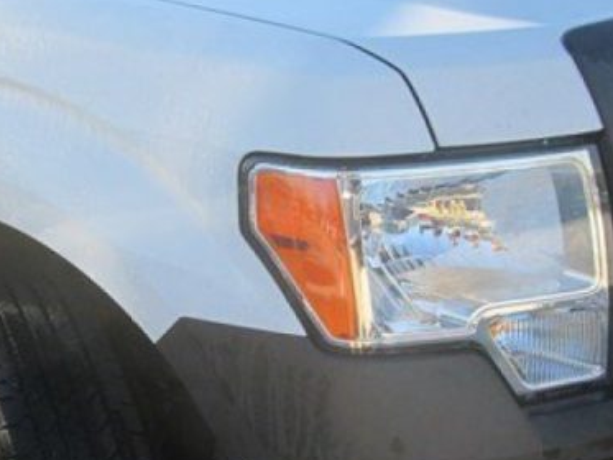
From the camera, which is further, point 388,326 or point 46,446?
point 46,446

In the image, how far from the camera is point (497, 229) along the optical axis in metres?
1.58

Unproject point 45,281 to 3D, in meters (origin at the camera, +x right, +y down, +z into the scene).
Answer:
(-0.44, 0.09, 1.94)

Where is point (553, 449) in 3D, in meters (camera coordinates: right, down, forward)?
(0.33, 0.30, 1.59)

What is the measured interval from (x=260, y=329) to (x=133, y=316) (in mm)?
227

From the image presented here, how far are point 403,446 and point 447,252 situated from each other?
0.87ft

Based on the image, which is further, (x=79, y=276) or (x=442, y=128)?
(x=79, y=276)

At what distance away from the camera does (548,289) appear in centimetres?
159

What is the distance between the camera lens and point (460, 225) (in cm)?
157

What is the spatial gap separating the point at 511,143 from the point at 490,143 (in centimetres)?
3

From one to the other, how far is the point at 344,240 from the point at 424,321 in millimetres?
153

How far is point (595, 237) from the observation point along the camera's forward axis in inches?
63.1

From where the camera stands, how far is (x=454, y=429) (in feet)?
5.09

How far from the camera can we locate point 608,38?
1.67 metres

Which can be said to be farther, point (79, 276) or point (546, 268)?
point (79, 276)

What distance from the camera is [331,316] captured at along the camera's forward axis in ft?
5.09

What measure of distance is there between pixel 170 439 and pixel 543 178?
78 centimetres

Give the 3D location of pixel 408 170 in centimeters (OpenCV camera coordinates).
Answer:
(13, -8, 155)

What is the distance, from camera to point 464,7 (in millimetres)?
1718

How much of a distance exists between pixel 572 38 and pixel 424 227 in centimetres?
34

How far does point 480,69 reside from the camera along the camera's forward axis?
5.24 feet
